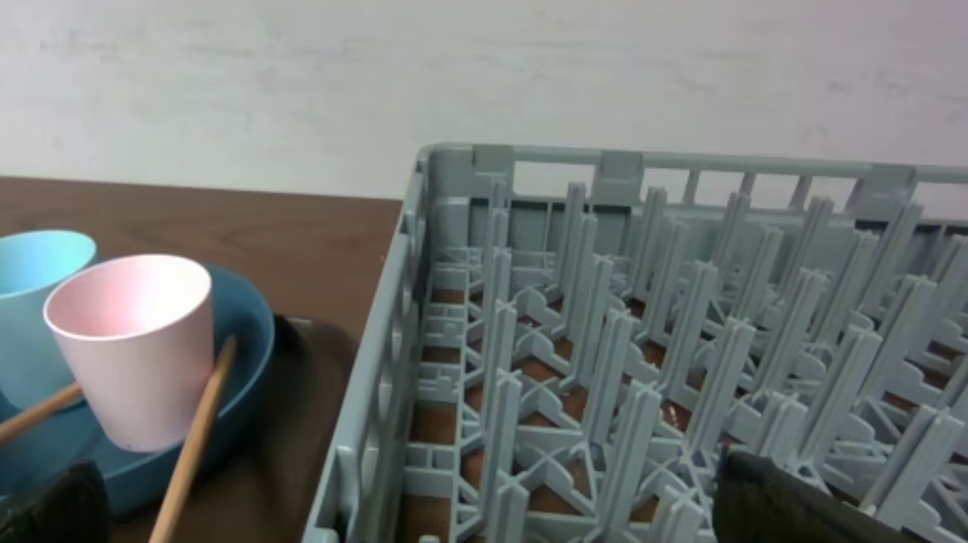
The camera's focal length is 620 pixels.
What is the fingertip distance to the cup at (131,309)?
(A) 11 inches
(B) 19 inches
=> A
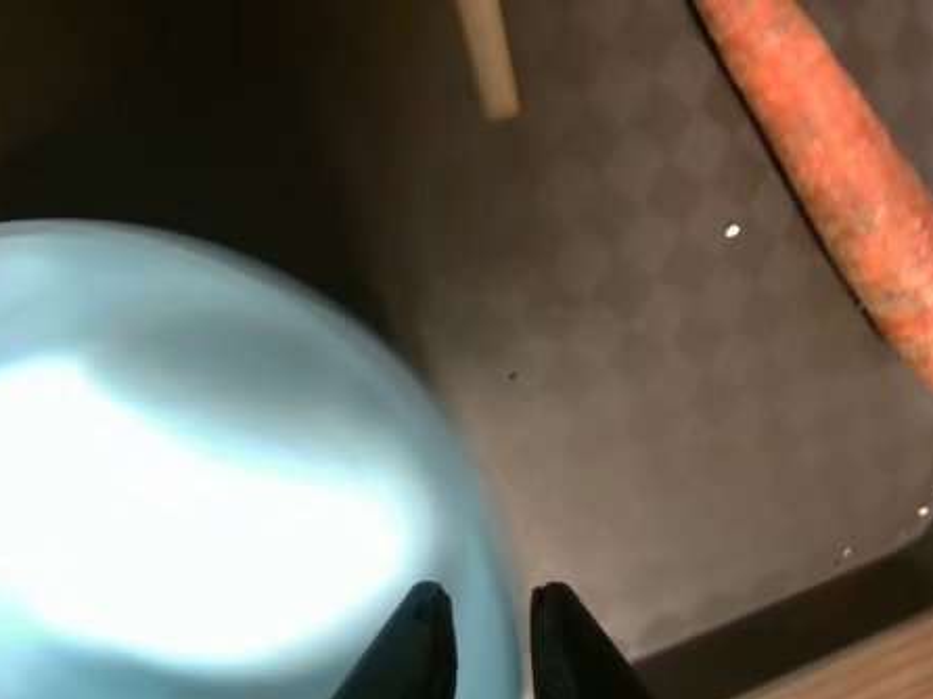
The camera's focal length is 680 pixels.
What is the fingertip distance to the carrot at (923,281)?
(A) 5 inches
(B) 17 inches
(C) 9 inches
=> A
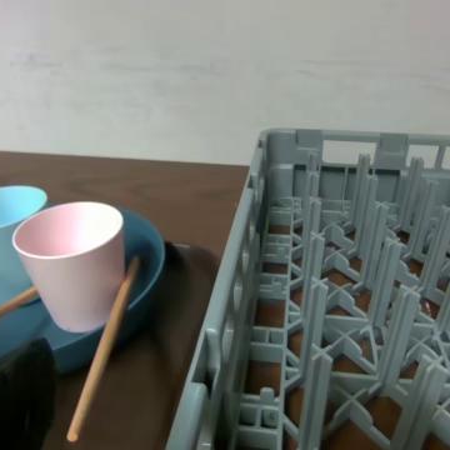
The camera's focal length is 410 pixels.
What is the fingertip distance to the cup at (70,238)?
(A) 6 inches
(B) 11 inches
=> B
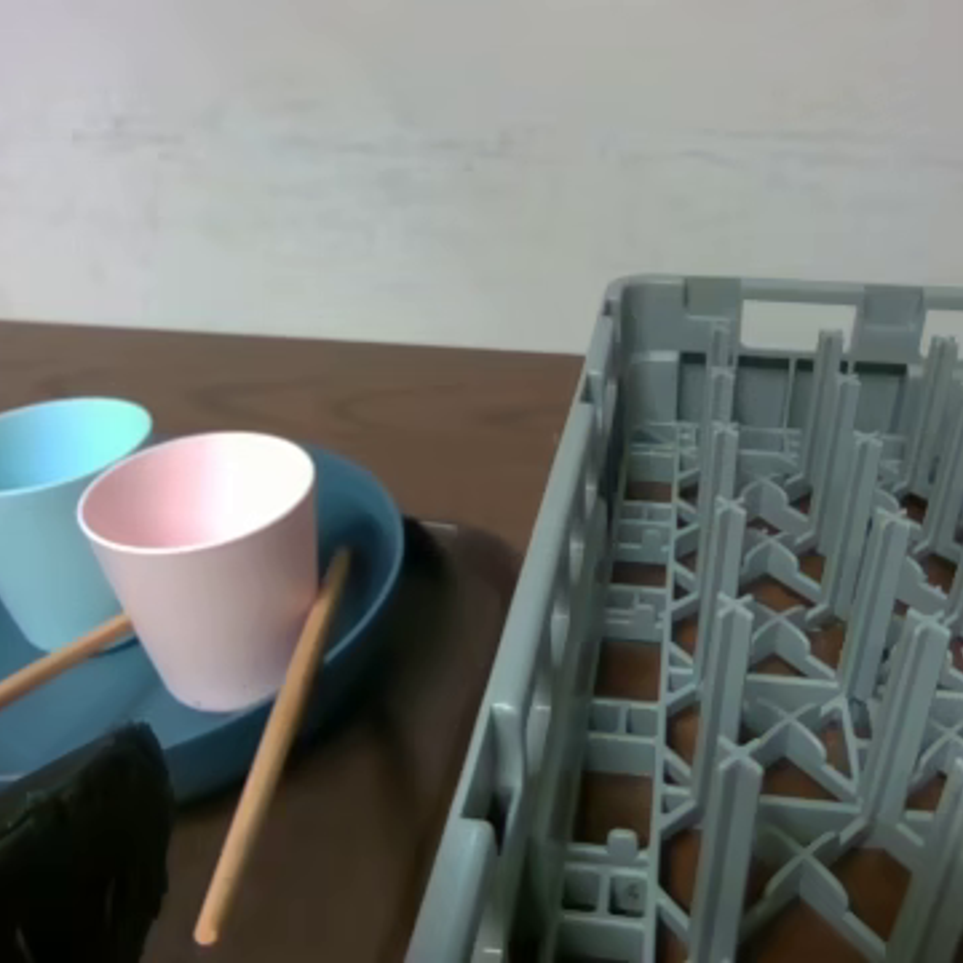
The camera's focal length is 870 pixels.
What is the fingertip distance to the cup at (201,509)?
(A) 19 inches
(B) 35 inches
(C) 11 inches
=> C
